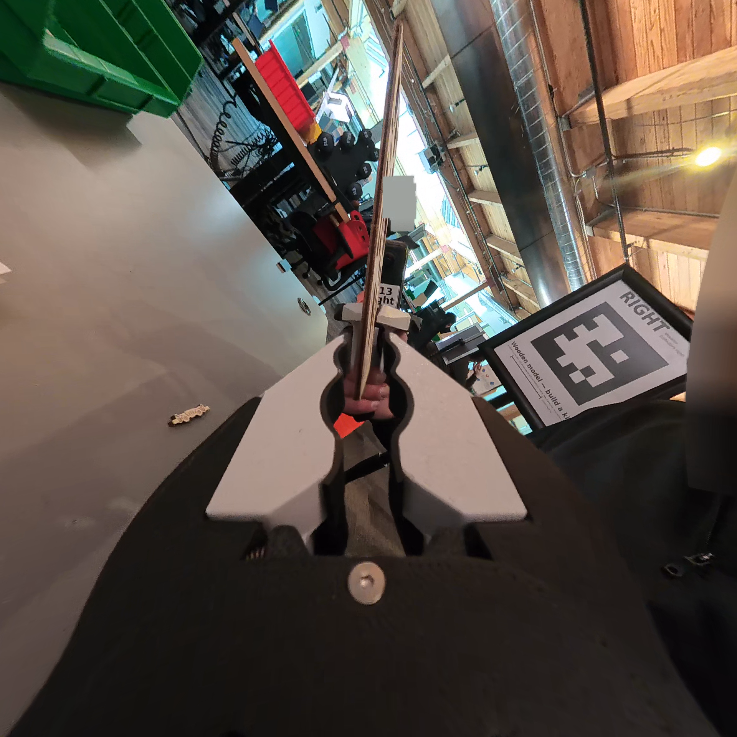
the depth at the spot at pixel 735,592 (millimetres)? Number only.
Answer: 172
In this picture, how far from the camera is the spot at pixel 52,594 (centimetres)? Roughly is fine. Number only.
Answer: 12
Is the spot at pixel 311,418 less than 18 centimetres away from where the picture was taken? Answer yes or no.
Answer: yes
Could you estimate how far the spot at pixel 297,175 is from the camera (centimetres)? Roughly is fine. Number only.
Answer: 235
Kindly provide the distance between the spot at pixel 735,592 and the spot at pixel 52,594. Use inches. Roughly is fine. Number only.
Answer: 13
